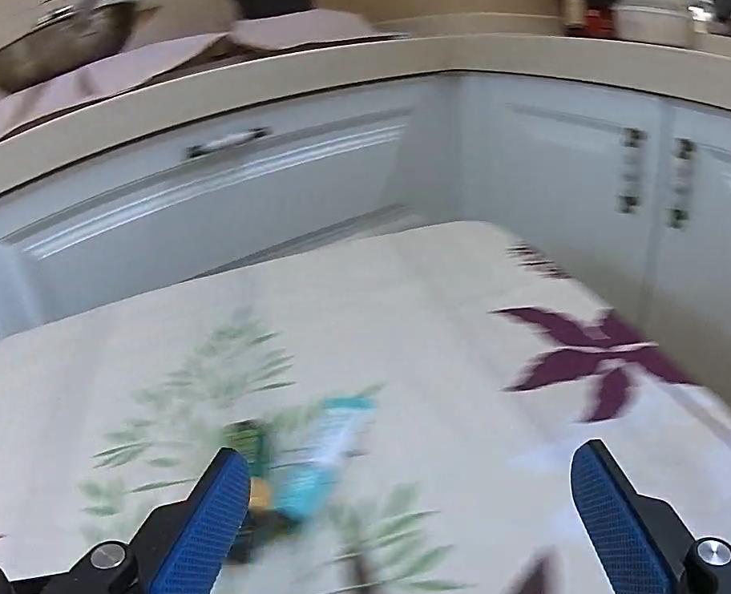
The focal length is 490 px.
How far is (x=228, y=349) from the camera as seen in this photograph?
0.329 meters

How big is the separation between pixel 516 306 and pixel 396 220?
539 mm

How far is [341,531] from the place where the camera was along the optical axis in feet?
0.642

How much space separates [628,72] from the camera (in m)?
0.500

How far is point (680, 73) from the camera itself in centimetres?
43.5

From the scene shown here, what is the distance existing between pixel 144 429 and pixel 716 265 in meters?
0.633

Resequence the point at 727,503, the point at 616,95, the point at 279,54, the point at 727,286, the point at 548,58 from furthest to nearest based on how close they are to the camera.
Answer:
the point at 279,54
the point at 548,58
the point at 616,95
the point at 727,286
the point at 727,503

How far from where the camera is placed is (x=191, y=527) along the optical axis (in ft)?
0.271

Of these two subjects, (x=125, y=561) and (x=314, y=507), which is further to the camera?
(x=314, y=507)

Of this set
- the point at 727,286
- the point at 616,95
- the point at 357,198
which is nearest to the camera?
the point at 727,286

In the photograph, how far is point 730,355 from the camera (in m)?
0.520

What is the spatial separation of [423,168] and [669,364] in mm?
643

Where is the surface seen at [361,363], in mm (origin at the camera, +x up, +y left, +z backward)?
(-40, 2, -297)

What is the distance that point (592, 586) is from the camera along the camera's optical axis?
151 mm

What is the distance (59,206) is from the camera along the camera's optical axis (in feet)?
1.768

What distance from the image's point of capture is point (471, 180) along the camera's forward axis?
0.861 m

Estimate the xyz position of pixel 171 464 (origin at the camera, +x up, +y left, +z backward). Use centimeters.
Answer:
(-8.8, 10.6, -24.0)

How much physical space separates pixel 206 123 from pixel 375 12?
2.252ft

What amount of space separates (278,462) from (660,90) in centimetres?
56.6

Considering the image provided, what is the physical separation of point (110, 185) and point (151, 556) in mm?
607

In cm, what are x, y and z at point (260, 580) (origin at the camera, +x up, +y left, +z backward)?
(-11.6, 4.6, -17.7)

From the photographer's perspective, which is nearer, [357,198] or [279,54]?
[279,54]

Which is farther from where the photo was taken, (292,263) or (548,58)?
(548,58)
